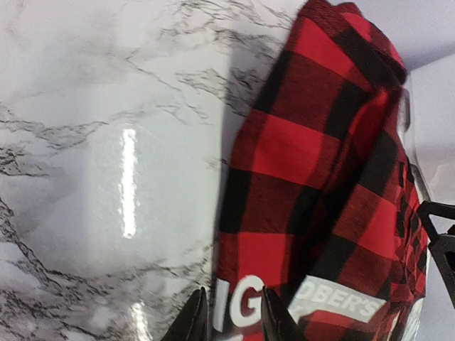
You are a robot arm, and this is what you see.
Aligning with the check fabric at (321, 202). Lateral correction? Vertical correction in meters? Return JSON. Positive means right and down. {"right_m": 0.059, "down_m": -0.007}
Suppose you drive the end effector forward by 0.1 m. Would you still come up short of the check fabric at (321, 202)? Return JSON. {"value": false}
